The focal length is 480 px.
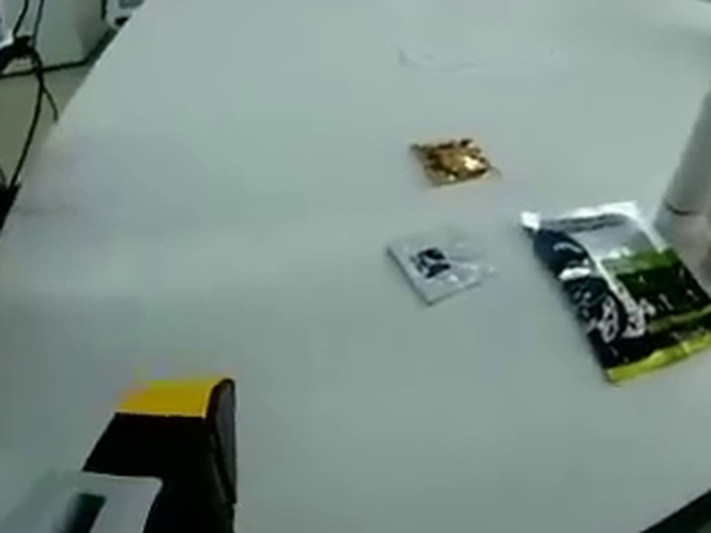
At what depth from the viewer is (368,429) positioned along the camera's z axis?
26.0 cm

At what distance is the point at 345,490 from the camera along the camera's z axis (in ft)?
0.774

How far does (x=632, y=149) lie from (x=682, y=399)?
1.024 ft

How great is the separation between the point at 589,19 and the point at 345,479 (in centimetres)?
94.2

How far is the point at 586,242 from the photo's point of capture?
1.127ft

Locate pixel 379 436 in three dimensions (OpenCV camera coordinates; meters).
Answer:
(0.008, 0.094, 0.257)

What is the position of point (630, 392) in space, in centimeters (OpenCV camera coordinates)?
(16.2, 8.7, 25.8)

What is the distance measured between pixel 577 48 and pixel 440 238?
20.63 inches

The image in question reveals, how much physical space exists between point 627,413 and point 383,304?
169mm

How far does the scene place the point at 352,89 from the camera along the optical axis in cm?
52.4

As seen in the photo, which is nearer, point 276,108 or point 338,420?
point 338,420

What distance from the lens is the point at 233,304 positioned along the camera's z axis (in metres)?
0.321

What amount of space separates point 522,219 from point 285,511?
27.9 cm

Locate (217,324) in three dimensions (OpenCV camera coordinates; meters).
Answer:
(-0.092, 0.040, 0.309)

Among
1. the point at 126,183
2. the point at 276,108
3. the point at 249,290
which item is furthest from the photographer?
the point at 276,108

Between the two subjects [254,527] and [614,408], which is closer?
[254,527]

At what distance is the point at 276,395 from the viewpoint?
275 mm

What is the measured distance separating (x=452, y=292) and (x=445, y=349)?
0.047 meters

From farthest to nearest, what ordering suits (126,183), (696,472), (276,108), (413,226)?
(276,108) > (126,183) > (413,226) > (696,472)

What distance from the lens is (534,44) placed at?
655 millimetres

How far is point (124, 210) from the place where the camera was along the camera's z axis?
1.255 feet

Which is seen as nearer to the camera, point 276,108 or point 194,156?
point 194,156

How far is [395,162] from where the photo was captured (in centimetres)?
42.6
